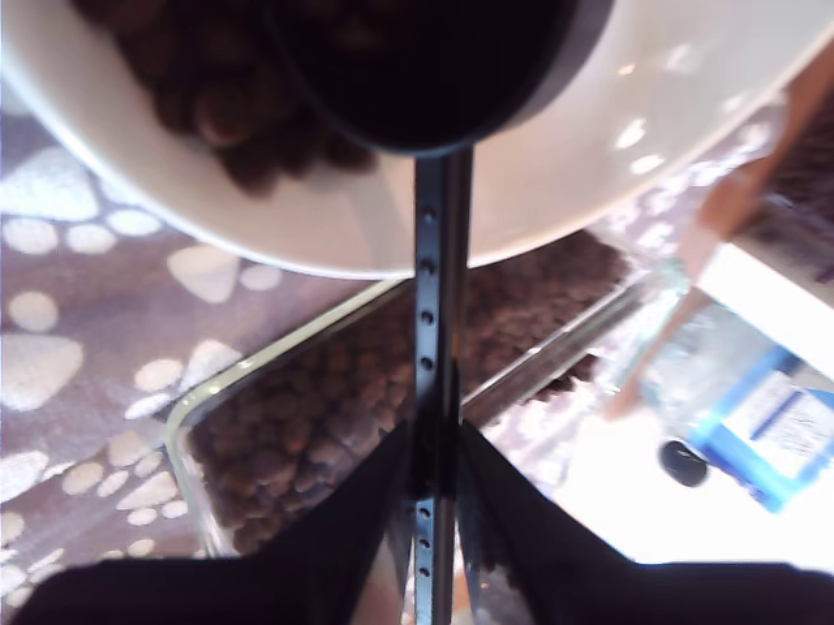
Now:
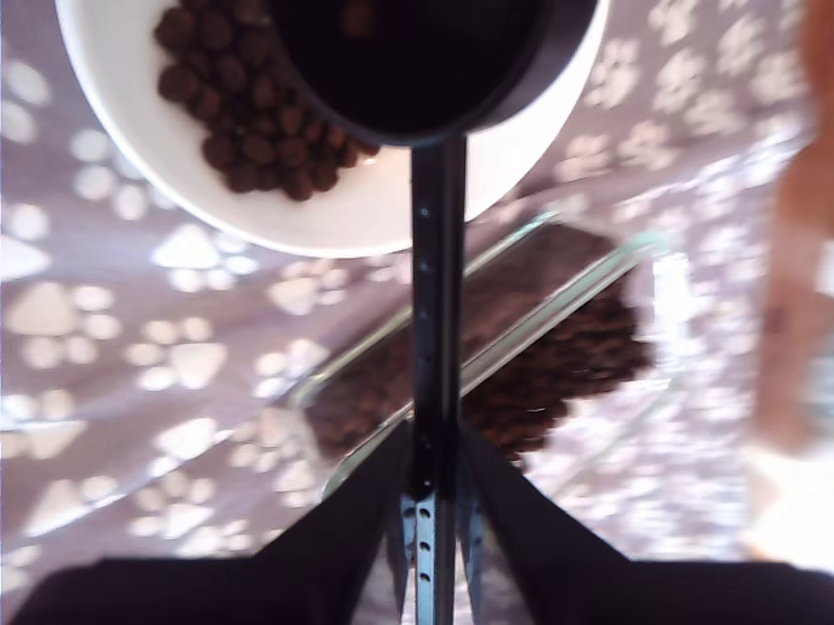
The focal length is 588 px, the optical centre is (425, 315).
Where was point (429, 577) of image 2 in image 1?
moved
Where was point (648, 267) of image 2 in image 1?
[645, 293]
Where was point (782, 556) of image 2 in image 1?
[574, 496]
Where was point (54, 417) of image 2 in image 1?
out of view
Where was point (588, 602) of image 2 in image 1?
on the gripper
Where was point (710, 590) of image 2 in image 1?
on the gripper
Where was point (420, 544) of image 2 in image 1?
moved
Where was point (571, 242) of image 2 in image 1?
[577, 250]
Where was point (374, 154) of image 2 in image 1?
hidden
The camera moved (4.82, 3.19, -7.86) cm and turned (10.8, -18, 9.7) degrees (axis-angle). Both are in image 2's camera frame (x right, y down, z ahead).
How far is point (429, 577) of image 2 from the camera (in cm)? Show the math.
Same point in image 1: it moved, so can't triangulate
Depth by eye ~ 12.6 cm
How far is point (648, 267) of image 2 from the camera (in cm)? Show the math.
Same point in image 1: (645, 293)
Lens distortion: small
With the camera's turn undone = (645, 293) rotated by (-10.8, 18, -9.7) degrees = (896, 349)
Parallax in x = 896 - 648 = 248 px
Pixels from centre = 896 - 425 = 471 px
Depth = (focal length * move right - pixels from centre * move ahead) / parallax = (588 * 4.82 - 471 * (-7.86)) / 248 = (2834.16 - (-3702.06)) / 248 = 6536.22 / 248 = 26.4 cm
